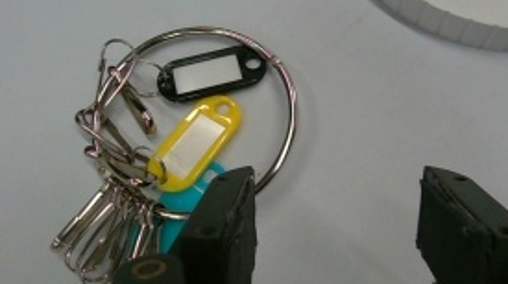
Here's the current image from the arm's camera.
Figure out the length of the yellow tag. Answer in centimetres. A rough figure will do. Reply in plain English.
Answer:
I'd put the yellow tag at 5 cm.
